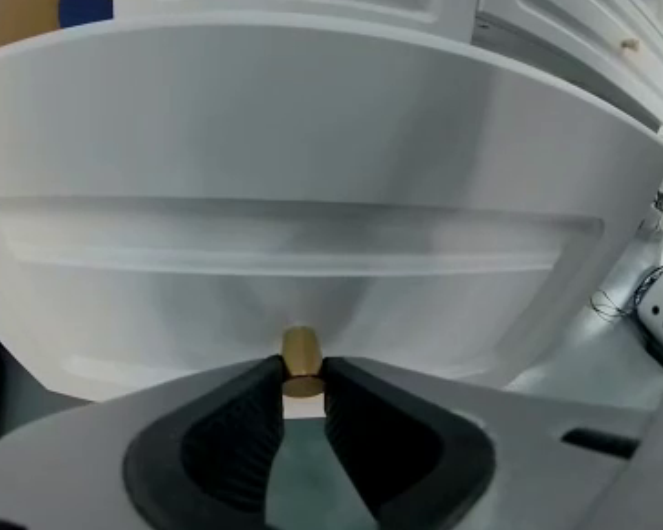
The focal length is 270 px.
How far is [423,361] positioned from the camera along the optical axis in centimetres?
16.9

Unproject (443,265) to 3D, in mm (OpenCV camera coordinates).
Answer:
(53, 1, 129)

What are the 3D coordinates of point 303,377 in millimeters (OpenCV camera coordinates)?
(-11, 47, 110)

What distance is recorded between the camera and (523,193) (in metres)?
0.115

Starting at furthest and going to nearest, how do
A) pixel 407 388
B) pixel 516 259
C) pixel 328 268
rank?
pixel 516 259 → pixel 328 268 → pixel 407 388

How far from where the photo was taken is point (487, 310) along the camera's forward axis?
155mm

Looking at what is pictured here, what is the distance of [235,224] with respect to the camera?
0.329 feet

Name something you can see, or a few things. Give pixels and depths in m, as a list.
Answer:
- white desk drawer [257, 221]: 0.101 m

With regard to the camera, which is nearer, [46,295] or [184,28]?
[184,28]

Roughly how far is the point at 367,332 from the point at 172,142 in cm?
12.3

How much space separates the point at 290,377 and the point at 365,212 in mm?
74

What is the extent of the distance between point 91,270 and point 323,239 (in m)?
0.103

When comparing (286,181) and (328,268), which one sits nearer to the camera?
(286,181)

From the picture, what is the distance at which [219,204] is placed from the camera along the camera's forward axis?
0.312ft

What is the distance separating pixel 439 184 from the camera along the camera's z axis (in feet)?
0.345

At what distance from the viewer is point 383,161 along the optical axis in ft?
0.316

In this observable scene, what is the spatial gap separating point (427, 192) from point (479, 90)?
0.045m

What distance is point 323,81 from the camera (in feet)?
0.246
